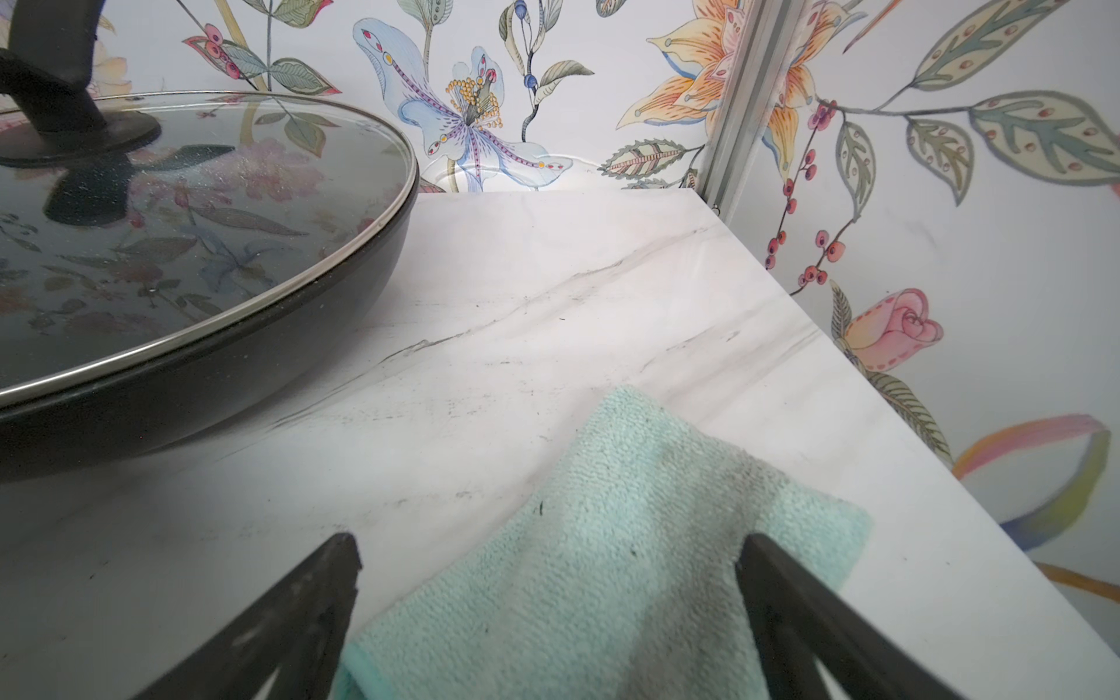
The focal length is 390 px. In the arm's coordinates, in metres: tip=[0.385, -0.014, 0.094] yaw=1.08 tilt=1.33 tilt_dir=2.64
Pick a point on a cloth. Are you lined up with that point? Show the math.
Cloth: at (637, 514)
Spot straight below the gripper: (542, 616)
Gap right in the image ≈ 0.032 m
Gap up in the image ≈ 0.026 m
Image right, in the arm's axes = (cos(yaw), sin(yaw)) = (cos(1.08), sin(1.08)) = (0.471, 0.882)
Image up, in the arm's axes = (-sin(yaw), cos(yaw)) = (-0.882, 0.471)
Move = gap right × image right + gap up × image up = 0.032 × (0.471, 0.882) + 0.026 × (-0.882, 0.471) = (-0.008, 0.040) m
Target = tip + move = (0.385, -0.014) + (-0.008, 0.040) = (0.377, 0.026) m
Length of the move = √((-0.008)² + 0.040²) = 0.041 m
Lined up (within 0.02 m)? 0.041 ≥ 0.02, so no
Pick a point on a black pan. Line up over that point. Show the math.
Black pan: at (243, 363)
Spot straight below the gripper: (542, 616)
Gap right in the image ≈ -0.115 m
Gap up in the image ≈ 0.064 m
Image right, in the arm's axes = (cos(yaw), sin(yaw)) = (cos(1.08), sin(1.08)) = (0.471, 0.882)
Image up, in the arm's axes = (-sin(yaw), cos(yaw)) = (-0.882, 0.471)
Move = gap right × image right + gap up × image up = -0.115 × (0.471, 0.882) + 0.064 × (-0.882, 0.471) = (-0.111, -0.071) m
Target = tip + move = (0.385, -0.014) + (-0.111, -0.071) = (0.274, -0.085) m
Length of the move = √((-0.111)² + (-0.071)²) = 0.132 m
Lined up before the move (within 0.02 m)? 0.132 ≥ 0.02, so no
